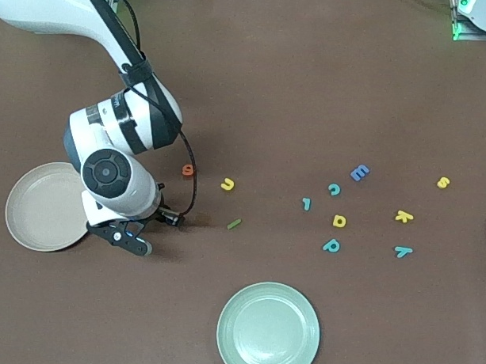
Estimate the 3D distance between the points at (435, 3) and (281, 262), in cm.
76.5
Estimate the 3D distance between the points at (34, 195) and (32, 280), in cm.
18.6
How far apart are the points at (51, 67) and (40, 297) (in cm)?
55.2
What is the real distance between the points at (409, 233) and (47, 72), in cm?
92.1
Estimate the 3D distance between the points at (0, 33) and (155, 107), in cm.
73.4
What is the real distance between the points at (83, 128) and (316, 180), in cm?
52.8
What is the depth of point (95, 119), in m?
0.78
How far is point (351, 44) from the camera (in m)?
1.25
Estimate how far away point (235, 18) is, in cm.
126.3
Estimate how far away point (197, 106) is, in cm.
119.9
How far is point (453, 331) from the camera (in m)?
1.03
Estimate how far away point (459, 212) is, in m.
1.12
